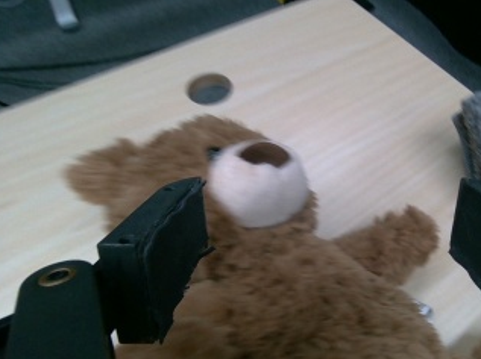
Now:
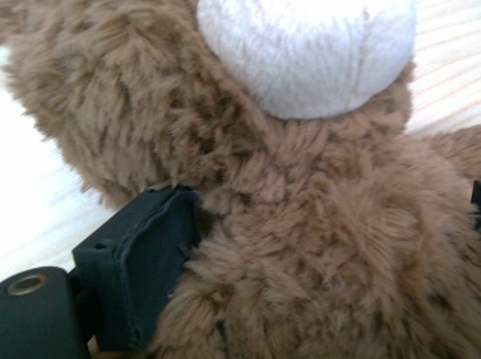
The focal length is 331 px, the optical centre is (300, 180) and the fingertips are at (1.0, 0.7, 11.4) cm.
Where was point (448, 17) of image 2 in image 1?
[358, 134]
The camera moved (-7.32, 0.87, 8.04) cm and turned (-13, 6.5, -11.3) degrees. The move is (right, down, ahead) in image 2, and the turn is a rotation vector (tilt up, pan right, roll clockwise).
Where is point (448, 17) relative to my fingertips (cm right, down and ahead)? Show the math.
Match in image 1: (358, 134)
Lens distortion: small
Corrected for the turn = (358, 134) rotated by (13, -6.5, 11.3) degrees = (338, 65)
Parallax in x = 338 - 448 = -110 px
Pixels from centre = 338 - 300 = 38 px
Depth = (focal length · move right - pixels from centre · move ahead) / parallax = (331 · (-7.32) - 38 · 8.04) / (-110) = (-2422.92 - 305.52) / (-110) = -2728.44 / (-110) = 24.8 cm
Right of the camera ≈ 11.2 cm
Down from the camera ≈ -12.4 cm
From the fingertips = (right, down, depth) - fingertips = (11.2, -12.4, 24.8) - (1.0, 0.7, 11.4) = (10.2, -13.1, 13.4) cm
Between the fingers? no
